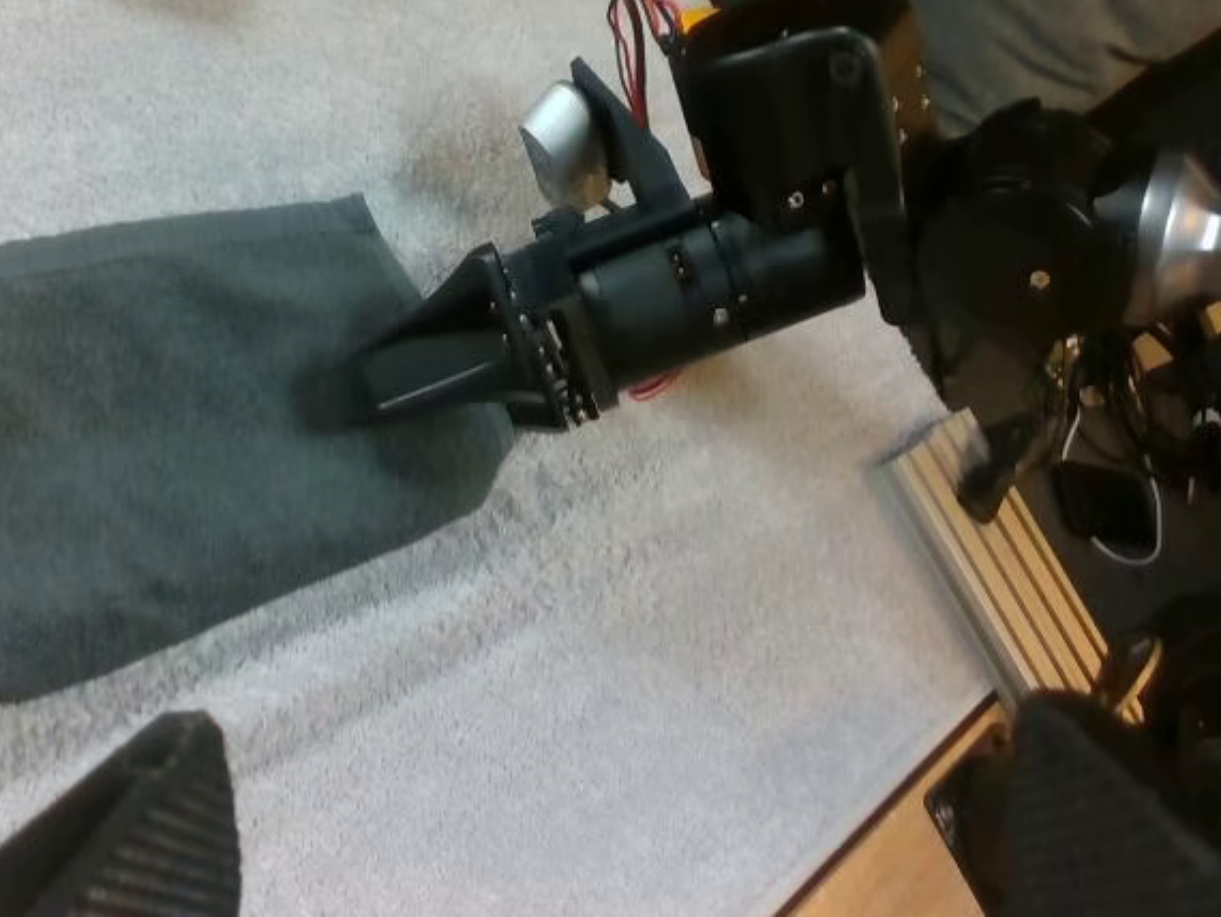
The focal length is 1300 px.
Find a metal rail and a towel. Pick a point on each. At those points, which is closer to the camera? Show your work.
Metal rail: pixel (1007, 573), depth ≈ 66.5 cm
Towel: pixel (108, 425), depth ≈ 43.5 cm
Compare the depths: 43.5 < 66.5
Closer to the camera: towel
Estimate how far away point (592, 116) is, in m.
0.466
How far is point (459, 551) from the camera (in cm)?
49.7
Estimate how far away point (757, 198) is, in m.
0.396
